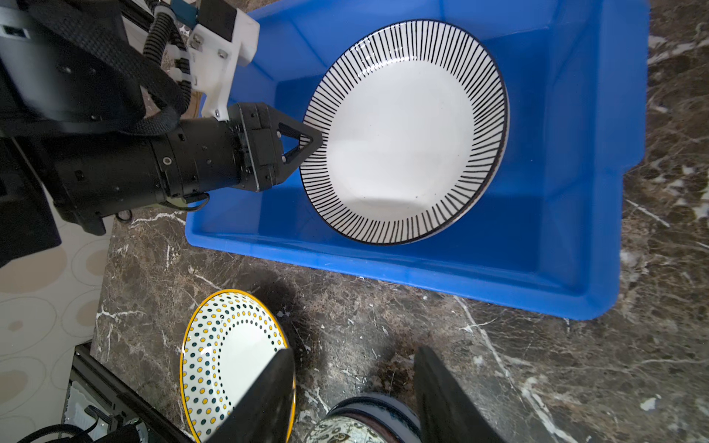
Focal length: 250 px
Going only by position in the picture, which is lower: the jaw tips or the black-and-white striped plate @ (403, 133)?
The jaw tips are lower in the picture.
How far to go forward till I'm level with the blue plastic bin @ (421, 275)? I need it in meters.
Looks like 0.071 meters.
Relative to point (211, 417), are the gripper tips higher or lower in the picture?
The gripper tips are higher in the picture.
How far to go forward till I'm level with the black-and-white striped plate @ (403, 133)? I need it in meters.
Looks like 0.196 meters.
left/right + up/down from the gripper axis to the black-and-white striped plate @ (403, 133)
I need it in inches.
It's 2.0 inches to the right and 1.9 inches up in the gripper's frame.
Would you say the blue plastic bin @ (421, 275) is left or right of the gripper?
Right, no doubt.
